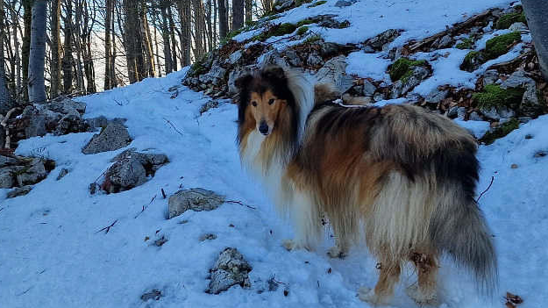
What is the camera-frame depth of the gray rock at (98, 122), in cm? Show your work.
Edge pixels: (87, 125), (107, 118)
Actual size across the view ≈ 29.9 cm
Size in the image = √((107 - 87)² + (125 - 118)²) = 21 px
Focal length ≈ 420 px
Distance from the camera = focal length × actual size / size in the image = 420 × 29.9 / 21 = 598.0 cm
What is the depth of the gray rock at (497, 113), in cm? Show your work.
Edge pixels: (480, 112), (515, 113)
Actual size across the view ≈ 35.0 cm
Size in the image = √((515 - 480)² + (113 - 112)²) = 35 px
Distance from the camera = focal length × actual size / size in the image = 420 × 35.0 / 35 = 420.0 cm
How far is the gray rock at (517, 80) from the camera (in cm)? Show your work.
Edge pixels: (500, 85), (535, 83)
Actual size across the view ≈ 35.8 cm
Size in the image = √((535 - 500)² + (85 - 83)²) = 35 px
Distance from the camera = focal length × actual size / size in the image = 420 × 35.8 / 35 = 429.6 cm
